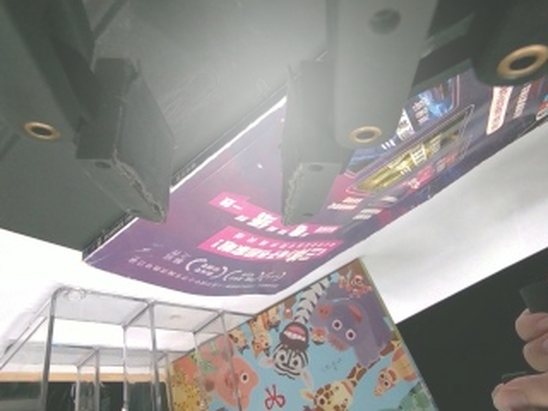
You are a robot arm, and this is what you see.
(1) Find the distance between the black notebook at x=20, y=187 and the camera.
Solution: Maybe 0.145m.
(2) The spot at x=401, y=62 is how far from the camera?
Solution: Somewhere near 0.055m.
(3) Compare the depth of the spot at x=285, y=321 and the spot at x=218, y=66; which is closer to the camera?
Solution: It's the spot at x=218, y=66.
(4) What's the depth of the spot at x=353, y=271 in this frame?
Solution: 0.359m or so.
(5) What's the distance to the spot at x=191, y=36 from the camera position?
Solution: About 0.120m from the camera.
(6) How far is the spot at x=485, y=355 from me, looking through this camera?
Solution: Roughly 0.915m from the viewpoint.
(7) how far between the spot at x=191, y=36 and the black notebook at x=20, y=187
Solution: Close to 0.093m.
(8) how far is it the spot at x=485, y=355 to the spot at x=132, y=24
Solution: ~1.060m
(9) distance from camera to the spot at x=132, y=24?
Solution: 0.112m.
